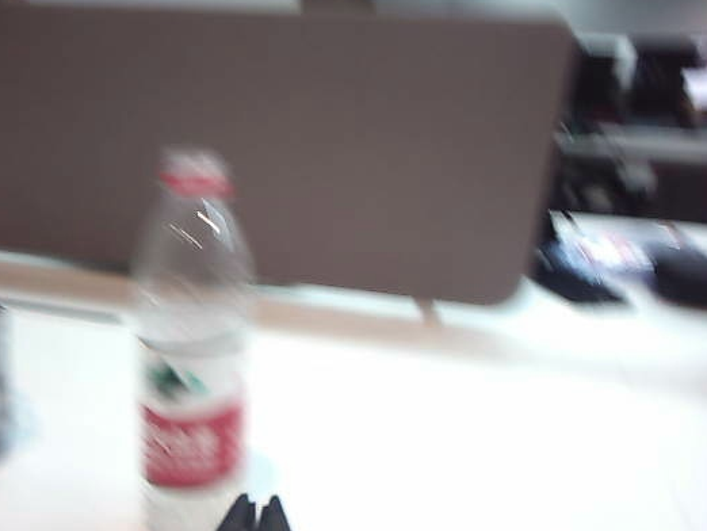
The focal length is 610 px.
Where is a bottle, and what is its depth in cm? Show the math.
Position in the image: (193, 270)
Opposite edges: (141, 343), (244, 343)
Apparent size = 244 - 141 = 103 px
Physical size ≈ 5.4 cm
Depth = focal length · physical size / apparent size = 610 · 5.4 / 103 = 32.0 cm
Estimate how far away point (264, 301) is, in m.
0.75
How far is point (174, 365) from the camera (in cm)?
32.0
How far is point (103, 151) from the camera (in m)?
0.75
